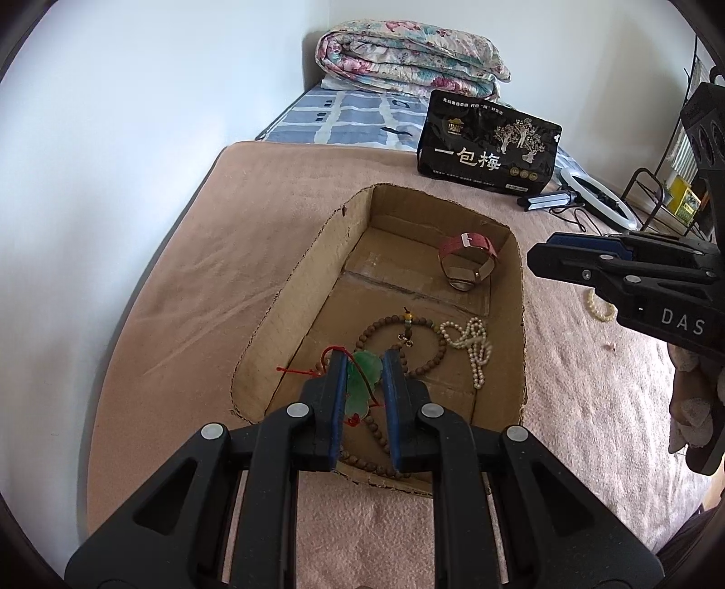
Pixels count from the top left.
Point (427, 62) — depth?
76 cm

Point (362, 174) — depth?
42 cm

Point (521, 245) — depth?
34 cm

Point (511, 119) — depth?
33 cm

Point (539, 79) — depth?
103 cm

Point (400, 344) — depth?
23 cm

